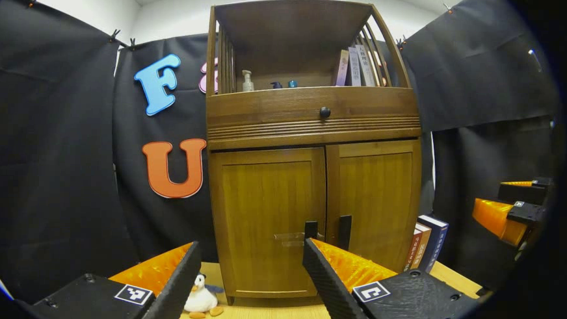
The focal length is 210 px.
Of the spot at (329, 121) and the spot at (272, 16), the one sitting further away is the spot at (272, 16).
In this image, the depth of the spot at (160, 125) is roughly 80.3 centimeters.
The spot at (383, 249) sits 45.3 centimeters from the camera.
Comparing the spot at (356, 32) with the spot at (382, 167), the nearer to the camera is the spot at (382, 167).
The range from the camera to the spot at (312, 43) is 71.4 centimeters.
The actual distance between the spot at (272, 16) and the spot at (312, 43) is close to 23.6 centimeters.
